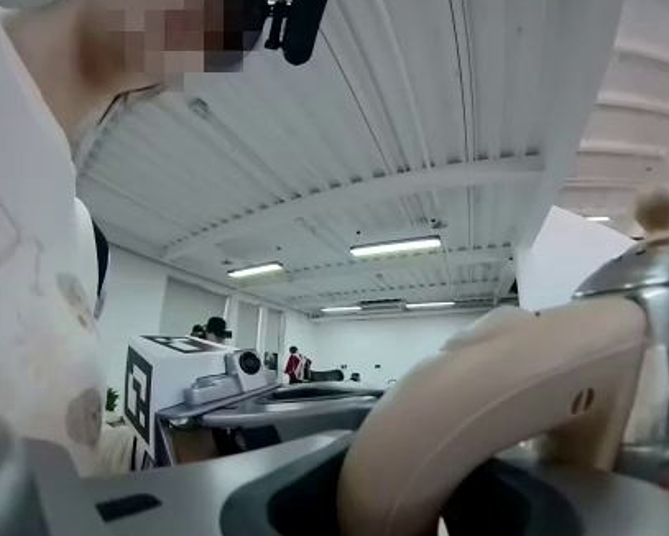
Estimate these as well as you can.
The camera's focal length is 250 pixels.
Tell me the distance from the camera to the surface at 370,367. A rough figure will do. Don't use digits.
Five hundred fourteen centimetres

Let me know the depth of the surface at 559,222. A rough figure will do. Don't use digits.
Two hundred eighty centimetres

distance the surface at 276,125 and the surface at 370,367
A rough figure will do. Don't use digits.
Four hundred seventy-five centimetres

